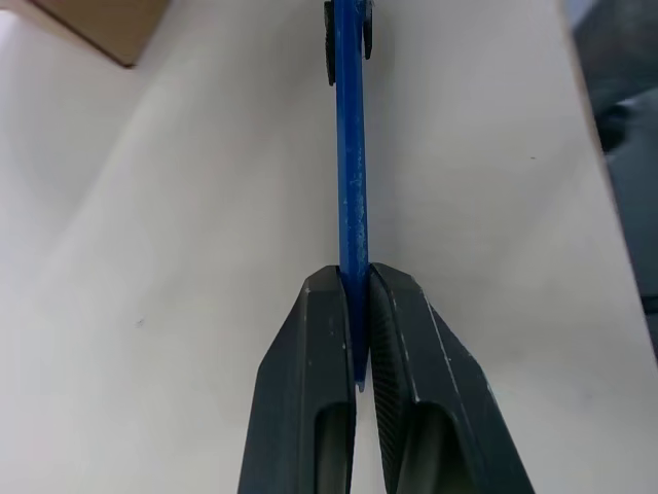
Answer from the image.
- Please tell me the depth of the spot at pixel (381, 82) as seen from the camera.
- The camera is 100 mm from the spot at pixel (381, 82).
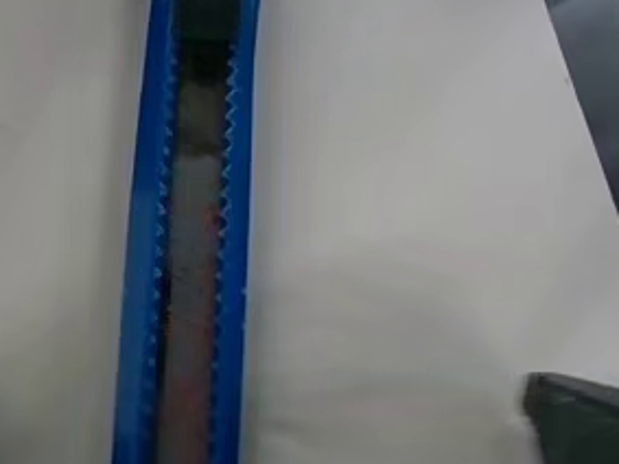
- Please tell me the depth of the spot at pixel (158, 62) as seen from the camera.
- The camera is 112 mm from the spot at pixel (158, 62).
